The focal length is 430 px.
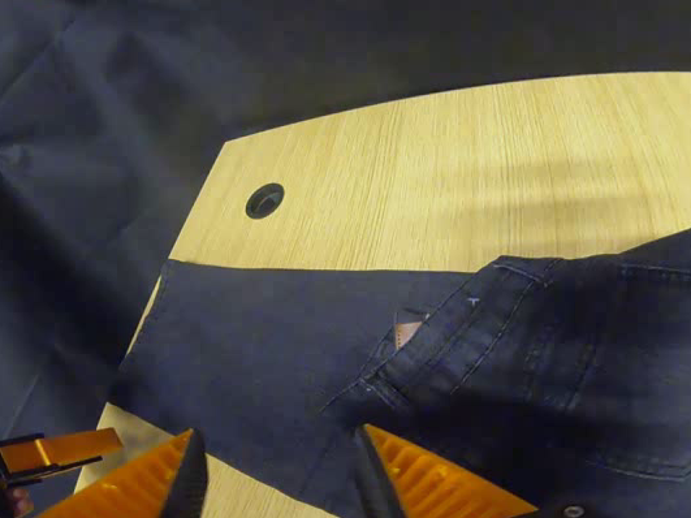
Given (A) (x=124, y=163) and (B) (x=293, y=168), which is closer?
(B) (x=293, y=168)

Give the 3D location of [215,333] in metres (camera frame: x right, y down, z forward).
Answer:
(-0.121, 0.081, 0.373)

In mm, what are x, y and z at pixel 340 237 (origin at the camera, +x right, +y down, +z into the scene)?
(-4, -22, 385)

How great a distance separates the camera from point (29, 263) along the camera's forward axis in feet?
2.267

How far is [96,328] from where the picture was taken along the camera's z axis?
30.47 inches

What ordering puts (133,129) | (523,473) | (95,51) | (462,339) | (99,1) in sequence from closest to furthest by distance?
(523,473) < (462,339) < (99,1) < (95,51) < (133,129)

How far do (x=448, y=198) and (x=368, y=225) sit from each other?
77 millimetres

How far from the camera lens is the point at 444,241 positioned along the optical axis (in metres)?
0.332

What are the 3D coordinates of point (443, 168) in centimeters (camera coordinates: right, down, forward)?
(9.4, -9.5, 37.8)

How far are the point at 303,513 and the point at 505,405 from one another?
17.0cm

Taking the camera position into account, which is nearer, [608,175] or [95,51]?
[608,175]

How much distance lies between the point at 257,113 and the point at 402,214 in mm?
289

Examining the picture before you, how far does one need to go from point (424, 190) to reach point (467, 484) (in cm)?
30.8

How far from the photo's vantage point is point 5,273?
64.5cm

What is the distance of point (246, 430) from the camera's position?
11.62 inches

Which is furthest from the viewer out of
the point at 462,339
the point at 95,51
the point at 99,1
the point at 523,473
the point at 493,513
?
the point at 95,51

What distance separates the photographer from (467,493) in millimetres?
97

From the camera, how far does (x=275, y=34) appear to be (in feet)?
1.241

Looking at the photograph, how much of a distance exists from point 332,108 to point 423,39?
0.559 ft

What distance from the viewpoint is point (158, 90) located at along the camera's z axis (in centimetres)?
49.0

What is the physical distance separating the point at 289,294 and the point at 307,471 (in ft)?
0.573

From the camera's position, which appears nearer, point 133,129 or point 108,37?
point 108,37

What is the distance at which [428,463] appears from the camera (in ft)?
0.381
